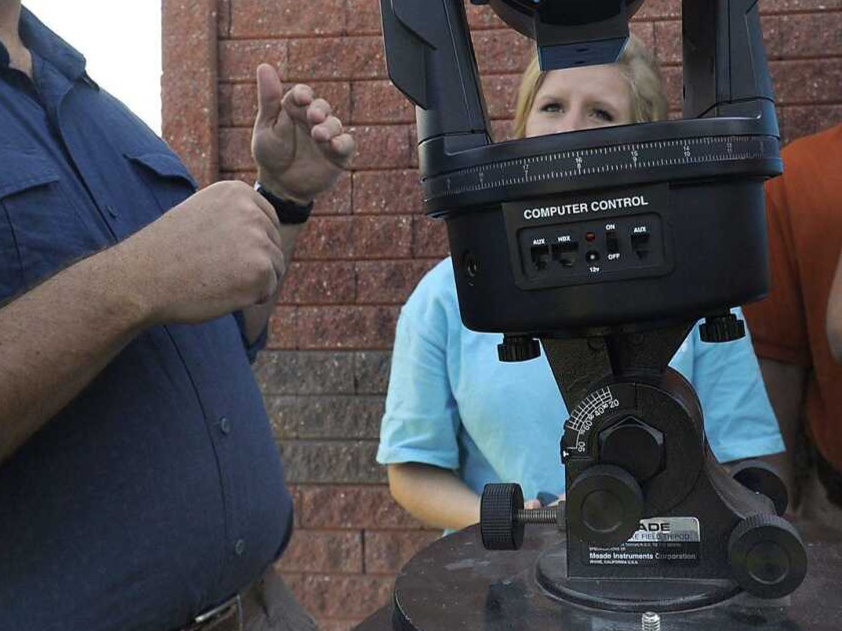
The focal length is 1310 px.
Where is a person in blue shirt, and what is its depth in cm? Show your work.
Position in the image: (523, 401)
Opposite edges: (448, 528), (660, 77)
Size in pixels = √((660 − 448)² + (528 − 77)²) = 498 px
Actual size ≈ 50.0 cm
Distance from the camera = focal length × actual size ÷ size in pixels = 1310 × 50.0 ÷ 498 = 131.5 cm
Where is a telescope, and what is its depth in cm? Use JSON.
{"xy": [607, 222], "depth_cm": 73.2}
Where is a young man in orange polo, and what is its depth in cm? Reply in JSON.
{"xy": [816, 224], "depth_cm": 149.9}
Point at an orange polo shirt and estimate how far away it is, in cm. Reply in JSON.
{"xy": [803, 294], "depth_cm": 148.9}
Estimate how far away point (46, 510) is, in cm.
101.8
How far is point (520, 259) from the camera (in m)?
0.741
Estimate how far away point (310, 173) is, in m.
1.241
